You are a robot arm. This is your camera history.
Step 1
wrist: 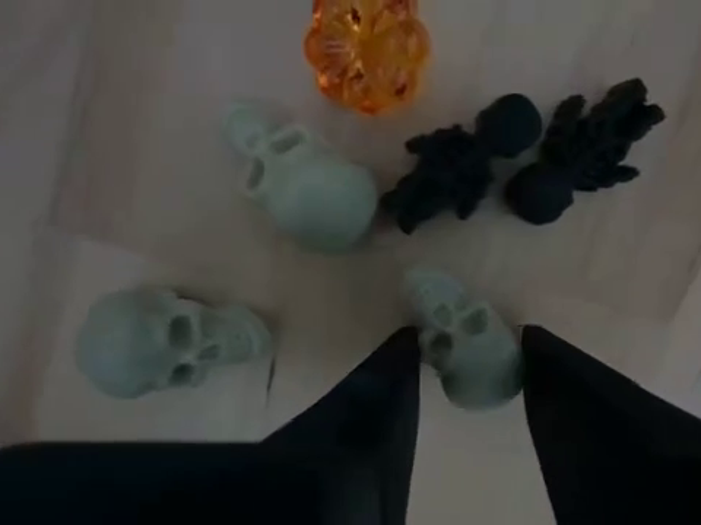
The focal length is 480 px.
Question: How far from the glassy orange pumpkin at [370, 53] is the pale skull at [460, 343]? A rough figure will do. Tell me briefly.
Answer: Approximately 2 inches.

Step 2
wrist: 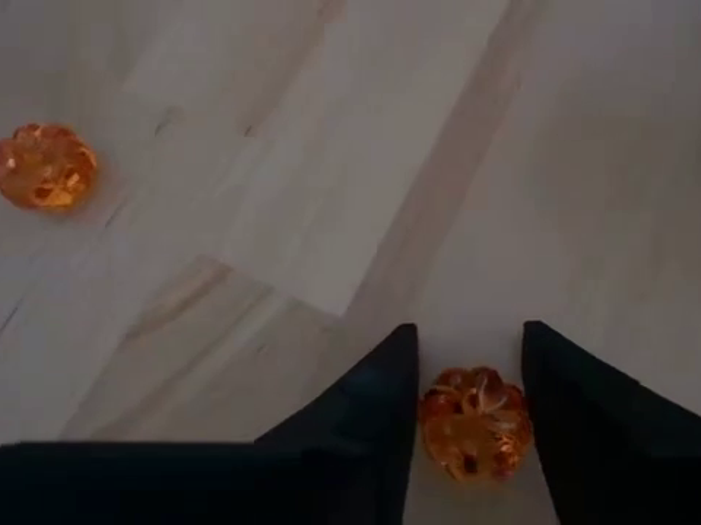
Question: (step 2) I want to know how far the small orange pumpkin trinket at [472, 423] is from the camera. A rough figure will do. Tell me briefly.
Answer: Roughly 4 inches from the viewpoint.

